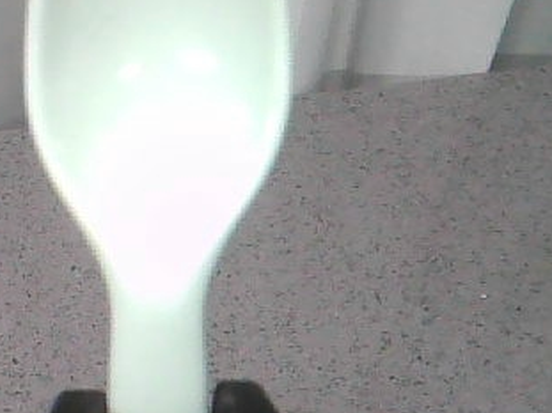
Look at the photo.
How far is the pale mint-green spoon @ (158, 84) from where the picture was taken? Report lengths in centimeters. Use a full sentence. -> The picture puts the pale mint-green spoon @ (158, 84) at a depth of 13.5 cm.
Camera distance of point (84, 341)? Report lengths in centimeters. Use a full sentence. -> The depth of point (84, 341) is 51.8 cm.
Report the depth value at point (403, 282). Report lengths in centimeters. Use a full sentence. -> The distance between the lens and point (403, 282) is 57.3 cm.
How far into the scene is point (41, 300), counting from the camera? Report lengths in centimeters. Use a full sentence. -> In camera coordinates, point (41, 300) has a depth of 53.3 cm.
